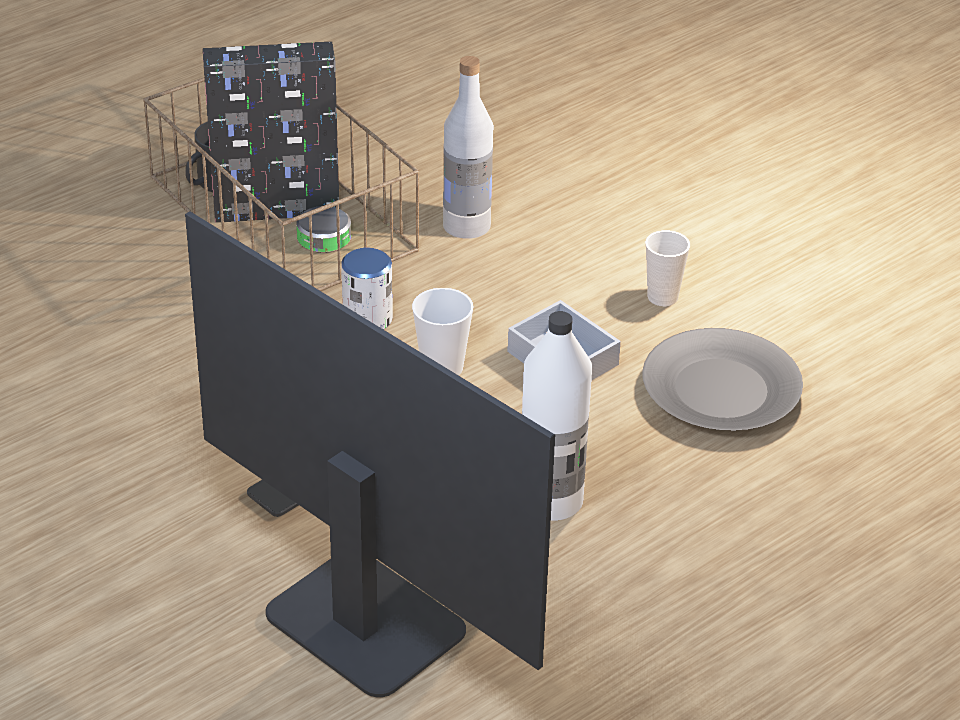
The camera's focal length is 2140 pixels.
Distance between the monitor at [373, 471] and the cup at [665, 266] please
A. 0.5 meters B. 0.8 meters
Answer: B
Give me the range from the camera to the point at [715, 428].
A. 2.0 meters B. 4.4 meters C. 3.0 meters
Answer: C
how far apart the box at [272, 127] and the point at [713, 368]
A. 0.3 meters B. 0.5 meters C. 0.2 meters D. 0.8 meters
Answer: D
